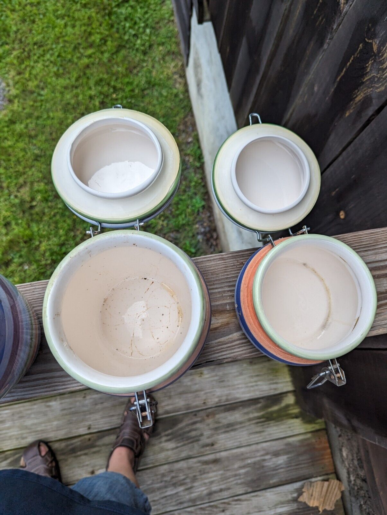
How far off is the white ceramic lid at (117, 204) from whoever took this picture?
13.9 inches.
Does the camera see the metal wire bail clasp at (328, 375) at a greater distance than the green painted rim at (143, 385)?
Yes.
I want to know how far pixel (383, 72) is from the camera.
12.4 inches.
Please tell me the depth of pixel (331, 4) as seen from the camera.
13.6 inches.
Distance from the metal wire bail clasp at (328, 375) to the green painted rim at (143, 385)?
6.8 inches.
What's the camera's distance to pixel (299, 285)?
14.2 inches.
